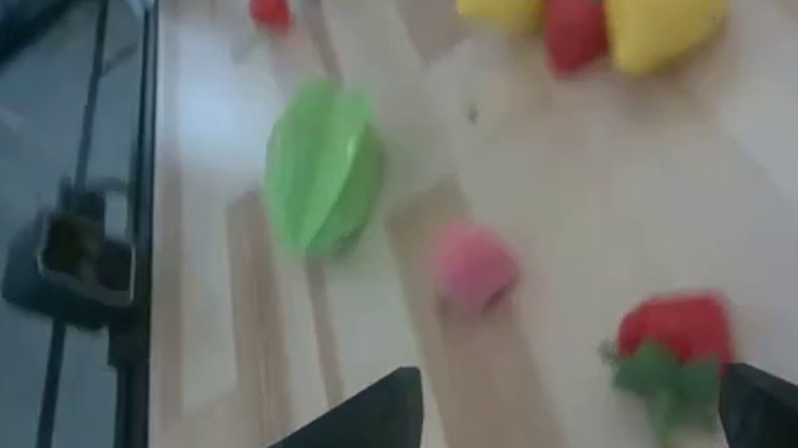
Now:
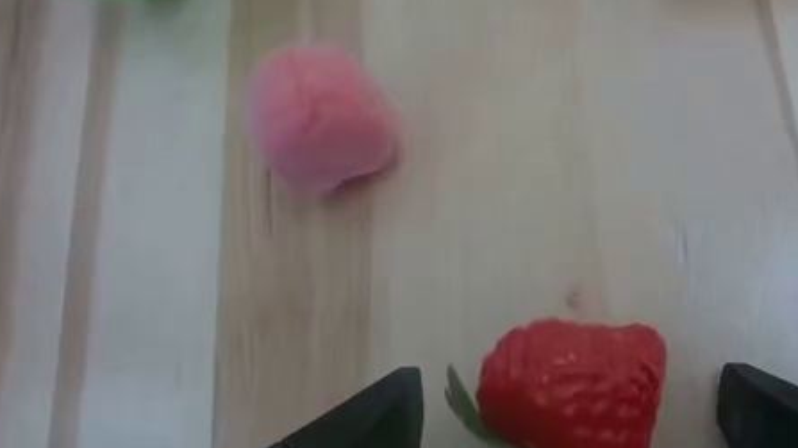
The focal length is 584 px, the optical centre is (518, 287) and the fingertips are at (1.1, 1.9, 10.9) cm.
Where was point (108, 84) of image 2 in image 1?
[324, 306]
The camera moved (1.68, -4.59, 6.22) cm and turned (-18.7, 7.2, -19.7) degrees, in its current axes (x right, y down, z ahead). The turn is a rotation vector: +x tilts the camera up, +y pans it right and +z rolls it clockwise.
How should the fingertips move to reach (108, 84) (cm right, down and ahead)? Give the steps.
In image 1: (324, 306)
Lens distortion: small
With the camera's turn undone = (324, 306) rotated by (18.7, -7.2, 19.7) degrees = (264, 19)
Parallax in x = 264 - 108 = 156 px
Pixels from centre = 264 - 518 = -254 px
Depth = (focal length × move right - pixels from centre × move ahead) / parallax = (584 × 1.68 - (-254) × 6.22) / 156 = (981.12 - (-1579.88)) / 156 = 2561 / 156 = 16.4 cm
Right of the camera ≈ -11.7 cm
Down from the camera ≈ -5.8 cm
From the fingertips = (right, down, depth) - fingertips = (-11.7, -5.8, 16.4) - (1.1, 1.9, 10.9) = (-12.8, -7.7, 5.5) cm
Is that point where the fingertips would close? no
